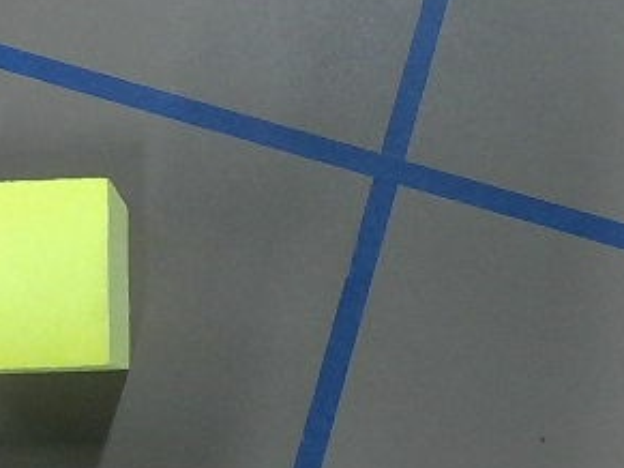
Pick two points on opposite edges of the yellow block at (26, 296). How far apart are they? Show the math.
Physical size: about 6.2 cm
Edges: (26, 181), (26, 370)
Size in the image = 370 - 181 = 189 px
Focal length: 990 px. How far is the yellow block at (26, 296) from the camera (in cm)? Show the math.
Distance from the camera = focal length * physical size / size in the image = 990 * 6.2 / 189 = 32.5 cm
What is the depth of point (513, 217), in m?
0.389
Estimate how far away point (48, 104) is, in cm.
40.2
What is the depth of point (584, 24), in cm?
40.8
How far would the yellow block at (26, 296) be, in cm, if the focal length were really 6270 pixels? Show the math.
Distance from the camera = focal length * physical size / size in the image = 6270 * 6.2 / 189 = 205.7 cm
